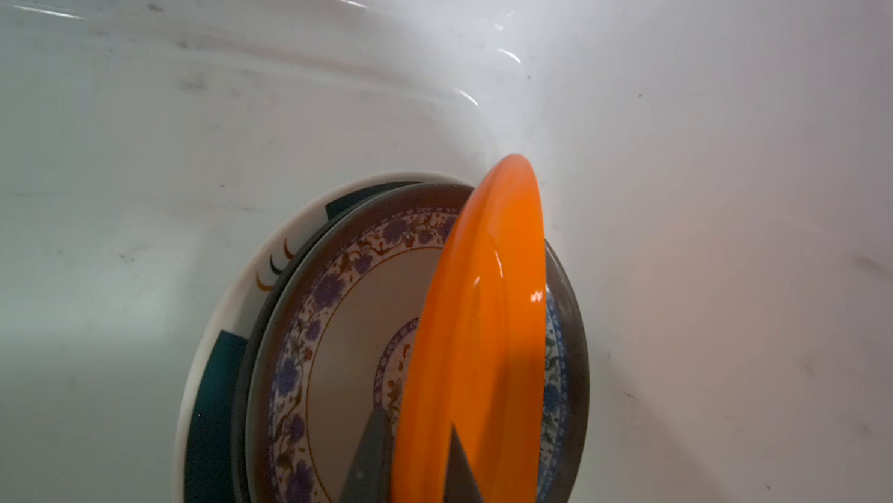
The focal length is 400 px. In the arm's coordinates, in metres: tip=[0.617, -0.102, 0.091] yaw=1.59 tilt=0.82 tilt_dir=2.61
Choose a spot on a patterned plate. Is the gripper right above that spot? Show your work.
Patterned plate: at (341, 344)
Going straight down, the gripper lands at: (333, 380)
Gap right in the image ≈ 0.002 m
Gap up in the image ≈ 0.011 m
Image right, in the arm's axes = (cos(yaw), sin(yaw)) = (cos(1.59), sin(1.59)) = (-0.019, 1.000)
Image up, in the arm's axes = (-sin(yaw), cos(yaw)) = (-1.000, -0.019)
Move = gap right × image right + gap up × image up = 0.002 × (-0.019, 1.000) + 0.011 × (-1.000, -0.019) = (-0.011, 0.002) m
Target = tip + move = (0.617, -0.102) + (-0.011, 0.002) = (0.606, -0.100) m
Distance to move = √((-0.011)² + 0.002²) = 0.011 m
Lined up (within 0.02 m)? 0.011 < 0.02, so yes
